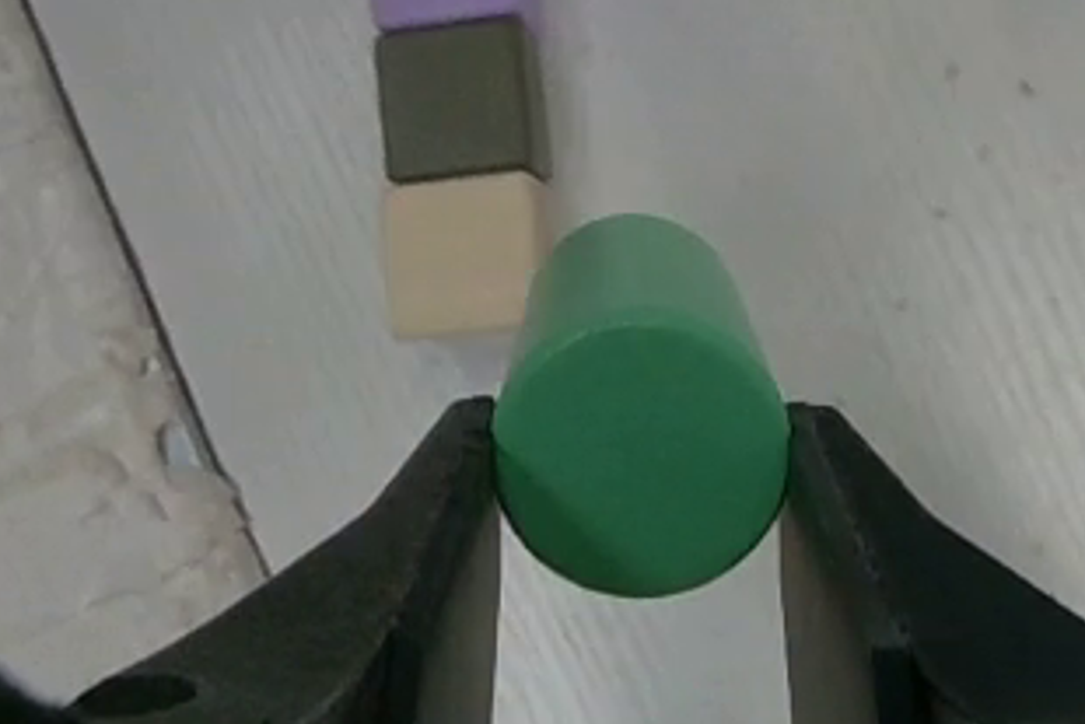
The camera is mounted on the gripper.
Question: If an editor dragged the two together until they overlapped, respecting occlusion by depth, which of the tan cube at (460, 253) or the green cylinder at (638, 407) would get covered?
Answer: the tan cube

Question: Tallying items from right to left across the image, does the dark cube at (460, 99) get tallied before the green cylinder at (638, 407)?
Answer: no

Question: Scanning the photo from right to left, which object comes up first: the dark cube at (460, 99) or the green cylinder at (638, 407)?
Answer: the green cylinder

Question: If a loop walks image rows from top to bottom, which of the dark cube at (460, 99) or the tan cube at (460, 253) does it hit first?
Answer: the dark cube

